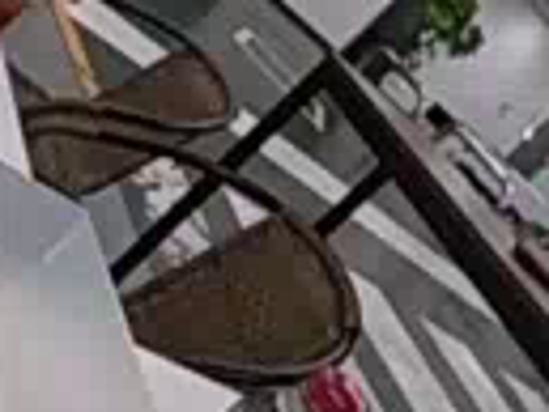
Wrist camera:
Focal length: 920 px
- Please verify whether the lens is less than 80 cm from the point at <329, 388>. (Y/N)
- Y
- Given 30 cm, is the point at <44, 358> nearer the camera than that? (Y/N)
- N
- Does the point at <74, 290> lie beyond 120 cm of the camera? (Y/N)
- N
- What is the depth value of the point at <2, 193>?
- 48.6 cm
